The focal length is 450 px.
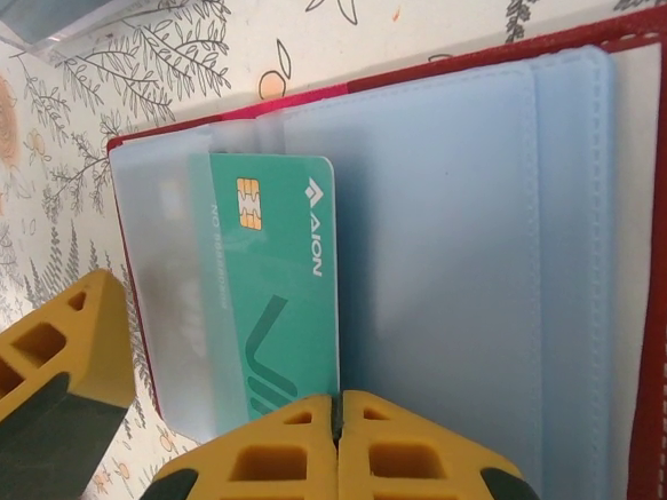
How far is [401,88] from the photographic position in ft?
0.279

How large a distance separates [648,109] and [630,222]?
1.6 cm

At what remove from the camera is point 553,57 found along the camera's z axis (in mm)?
69

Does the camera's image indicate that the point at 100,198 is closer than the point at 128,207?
No

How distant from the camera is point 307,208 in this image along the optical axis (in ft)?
0.280

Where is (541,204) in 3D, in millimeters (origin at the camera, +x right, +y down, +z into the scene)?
(33, -7, 71)

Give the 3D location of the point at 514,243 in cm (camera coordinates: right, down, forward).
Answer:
(3.0, -0.1, 7.5)

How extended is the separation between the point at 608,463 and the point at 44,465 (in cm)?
12.7

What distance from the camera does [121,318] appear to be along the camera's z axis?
13.7cm

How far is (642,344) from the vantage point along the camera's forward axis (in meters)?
0.069

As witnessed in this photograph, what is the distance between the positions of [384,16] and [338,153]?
0.092ft

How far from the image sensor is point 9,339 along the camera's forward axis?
4.50 inches

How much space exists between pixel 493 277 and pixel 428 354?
0.87 inches

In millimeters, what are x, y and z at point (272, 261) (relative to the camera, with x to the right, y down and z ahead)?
(-13, 2, 94)

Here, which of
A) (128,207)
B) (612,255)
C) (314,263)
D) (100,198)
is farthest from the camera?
(100,198)

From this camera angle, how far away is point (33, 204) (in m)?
0.225

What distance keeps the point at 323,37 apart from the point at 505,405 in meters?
0.084

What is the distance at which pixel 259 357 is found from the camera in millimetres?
105

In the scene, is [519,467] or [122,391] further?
[122,391]

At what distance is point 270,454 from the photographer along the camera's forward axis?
71mm

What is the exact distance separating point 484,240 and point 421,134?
23 millimetres

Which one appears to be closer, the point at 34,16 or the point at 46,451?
the point at 46,451

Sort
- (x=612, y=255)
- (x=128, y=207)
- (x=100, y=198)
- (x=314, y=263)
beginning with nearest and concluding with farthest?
(x=612, y=255) → (x=314, y=263) → (x=128, y=207) → (x=100, y=198)
